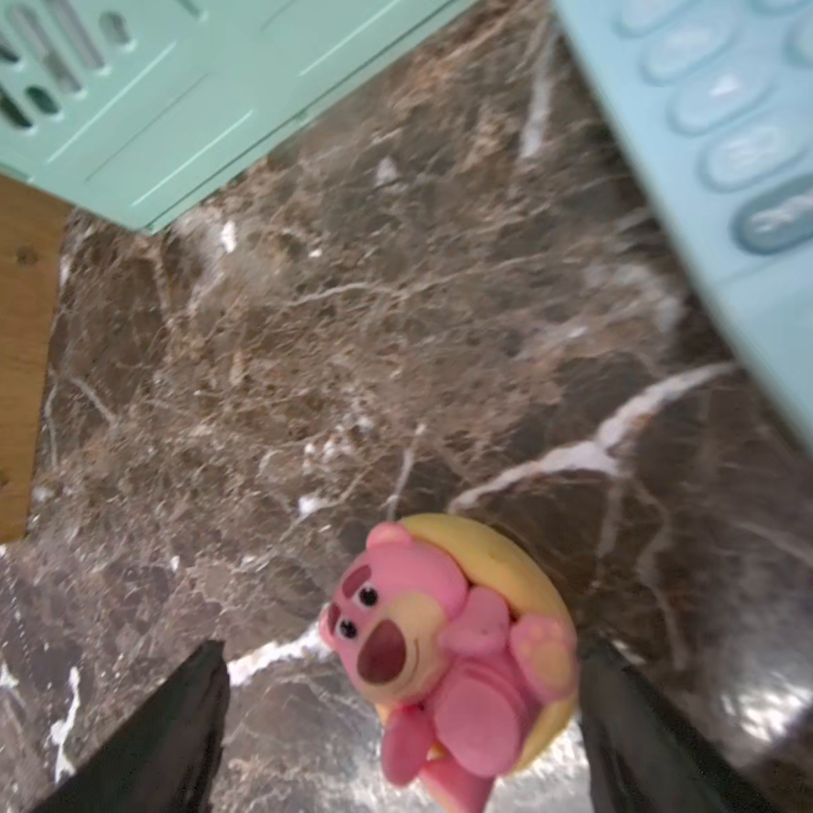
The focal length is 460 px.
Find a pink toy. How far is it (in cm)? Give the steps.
Position in the image: (442, 658)
Edges: (324, 610), (528, 732)
Apparent size = sqrt((528 - 324)^2 + (732 - 610)^2) = 238 px
Actual size ≈ 4.9 cm
Distance = focal length * actual size / apparent size = 460 * 4.9 / 238 = 9.5 cm
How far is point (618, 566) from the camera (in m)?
0.114
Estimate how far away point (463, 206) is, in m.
0.137
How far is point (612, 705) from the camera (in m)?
0.081
